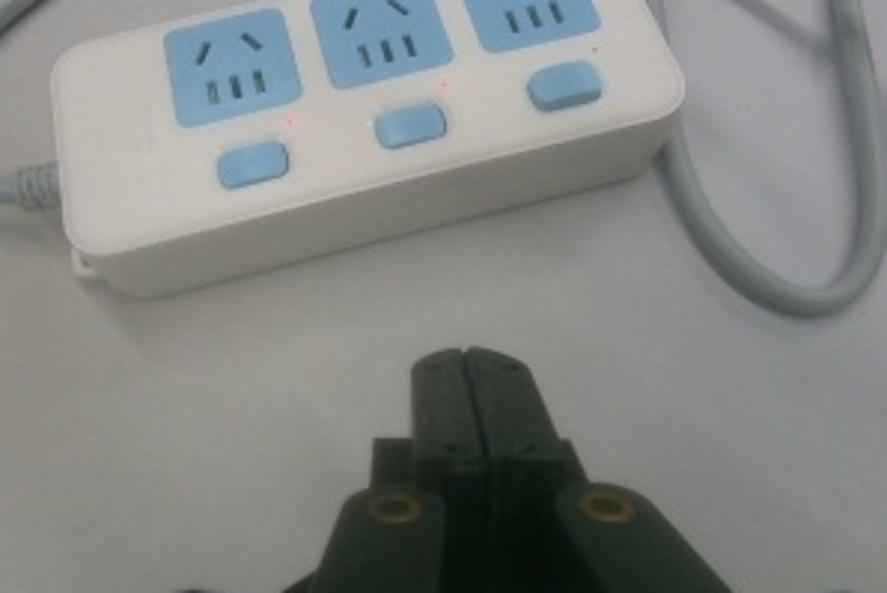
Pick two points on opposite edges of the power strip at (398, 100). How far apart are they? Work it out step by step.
Physical size: about 16.4 cm
Edges: (64, 184), (659, 35)
Size in the image = sqrt((659 - 64)^2 + (184 - 35)^2) = 613 px
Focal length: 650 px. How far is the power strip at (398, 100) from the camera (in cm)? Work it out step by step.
Distance = focal length * physical size / size in the image = 650 * 16.4 / 613 = 17.4 cm
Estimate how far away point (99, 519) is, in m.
0.17
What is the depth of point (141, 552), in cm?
16.5
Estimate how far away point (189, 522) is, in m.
0.17
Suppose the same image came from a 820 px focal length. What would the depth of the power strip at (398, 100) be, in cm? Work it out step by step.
Distance = focal length * physical size / size in the image = 820 * 16.4 / 613 = 21.9 cm
